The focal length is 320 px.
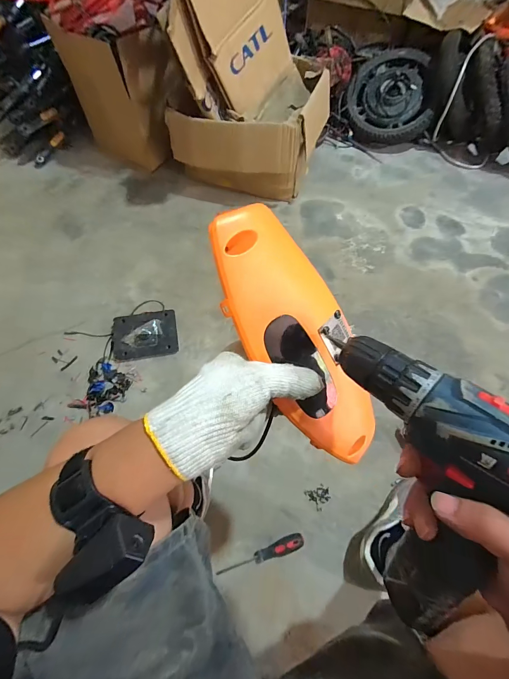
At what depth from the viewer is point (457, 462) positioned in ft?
0.680

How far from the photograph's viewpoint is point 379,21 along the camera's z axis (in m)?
1.282

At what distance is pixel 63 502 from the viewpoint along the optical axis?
9.33 inches

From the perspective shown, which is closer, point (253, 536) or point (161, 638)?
point (161, 638)

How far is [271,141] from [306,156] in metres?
0.146

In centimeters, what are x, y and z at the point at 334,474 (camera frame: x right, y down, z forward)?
(19.5, 33.1, 77.7)

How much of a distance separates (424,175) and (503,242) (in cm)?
39.0

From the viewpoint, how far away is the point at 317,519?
2.421ft

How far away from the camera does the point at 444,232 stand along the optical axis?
1150mm

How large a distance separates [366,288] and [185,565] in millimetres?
907

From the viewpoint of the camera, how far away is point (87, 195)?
3.687 feet

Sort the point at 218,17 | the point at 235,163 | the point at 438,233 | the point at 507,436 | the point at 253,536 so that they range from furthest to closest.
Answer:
the point at 438,233
the point at 235,163
the point at 218,17
the point at 253,536
the point at 507,436

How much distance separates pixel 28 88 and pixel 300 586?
5.413ft

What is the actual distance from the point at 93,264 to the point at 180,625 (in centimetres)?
91.7

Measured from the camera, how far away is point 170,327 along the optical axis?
91.2 centimetres

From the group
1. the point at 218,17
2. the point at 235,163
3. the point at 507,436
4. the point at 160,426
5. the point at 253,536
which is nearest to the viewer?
the point at 507,436

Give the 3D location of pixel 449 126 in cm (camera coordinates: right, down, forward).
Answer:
(81.1, -88.4, 131.4)

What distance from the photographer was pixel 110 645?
295 mm

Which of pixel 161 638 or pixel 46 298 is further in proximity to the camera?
pixel 46 298

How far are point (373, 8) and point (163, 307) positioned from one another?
147.8cm

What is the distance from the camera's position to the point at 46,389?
85.1 centimetres

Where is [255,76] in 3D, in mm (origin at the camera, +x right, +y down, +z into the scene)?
(2, -799, 963)

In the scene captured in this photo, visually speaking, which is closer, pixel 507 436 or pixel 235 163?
pixel 507 436
